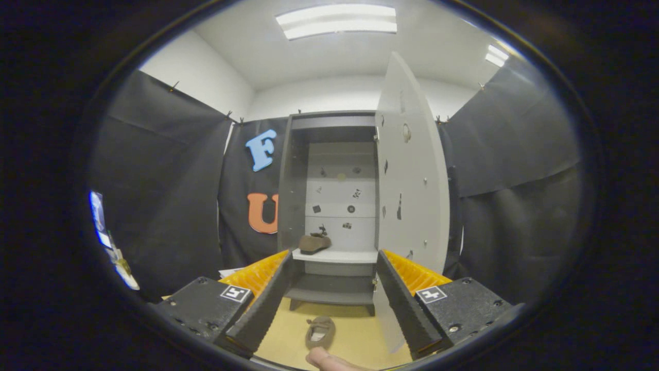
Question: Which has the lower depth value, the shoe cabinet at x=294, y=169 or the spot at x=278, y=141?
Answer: The shoe cabinet at x=294, y=169, it seems.

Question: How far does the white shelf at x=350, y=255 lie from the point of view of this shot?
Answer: Looks like 61.9 cm.

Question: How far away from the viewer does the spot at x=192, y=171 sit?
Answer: It's about 83.9 cm away.

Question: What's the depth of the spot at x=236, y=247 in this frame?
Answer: The spot at x=236, y=247 sits about 100.5 cm away.

